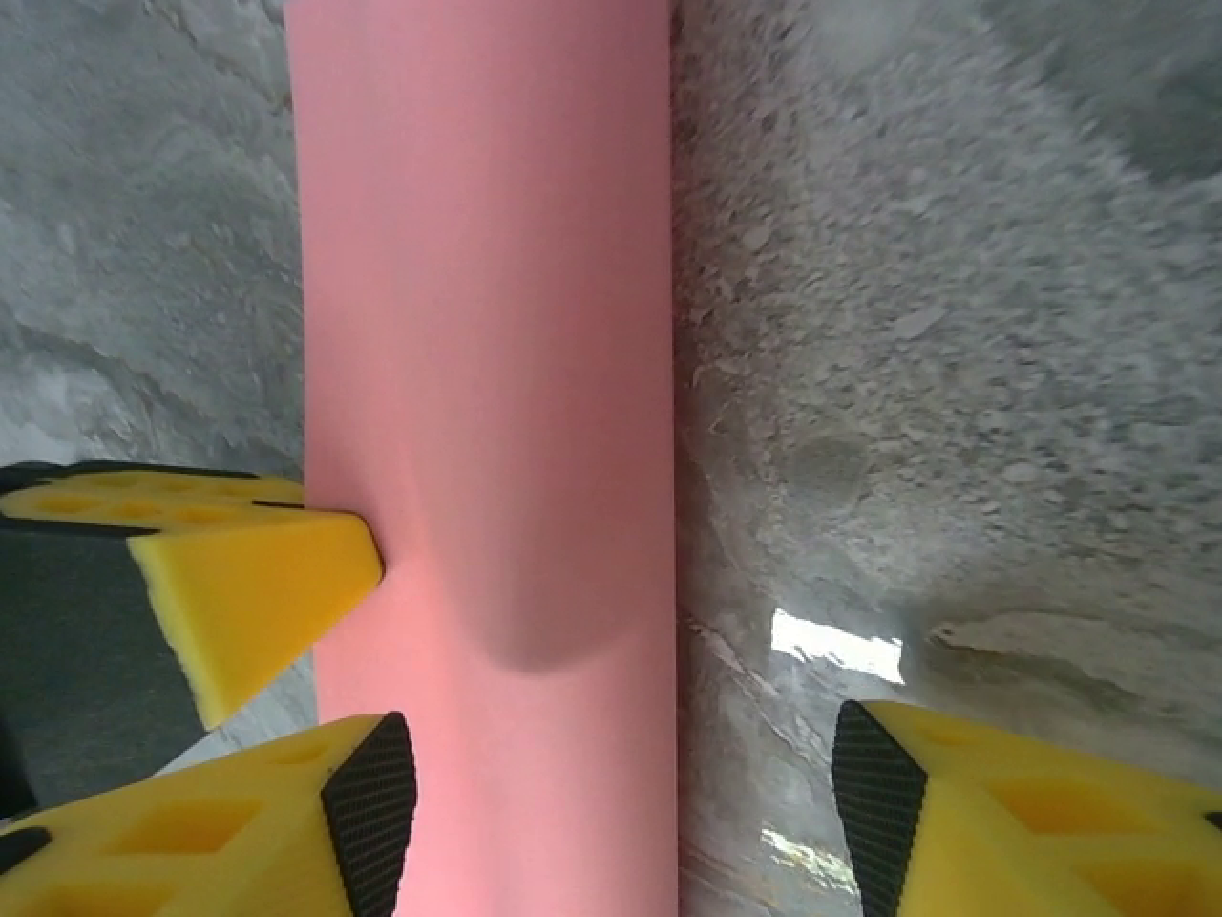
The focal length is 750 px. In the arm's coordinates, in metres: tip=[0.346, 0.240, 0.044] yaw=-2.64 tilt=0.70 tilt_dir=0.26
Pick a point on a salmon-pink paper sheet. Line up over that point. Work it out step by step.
Salmon-pink paper sheet: pixel (485, 157)
Where the gripper would land: (741, 644)
Gap right in the picture: about -0.033 m
Gap up in the picture: about 0.072 m
Picture right, in the arm's axes = (cos(yaw), sin(yaw)) = (cos(-2.64), sin(-2.64)) = (-0.877, -0.481)
Picture up, in the arm's axes = (-sin(yaw), cos(yaw)) = (0.481, -0.877)
Move = gap right * picture right + gap up * picture up = -0.033 * (-0.877, -0.481) + 0.072 * (0.481, -0.877) = (0.064, -0.047) m
Goal = tip + move = (0.346, 0.240) + (0.064, -0.047) = (0.410, 0.193) m
Length of the move = sqrt(0.064^2 + (-0.047)^2) = 0.079 m
Lined up before the move (within 0.02 m)? 0.079 >= 0.02, so no
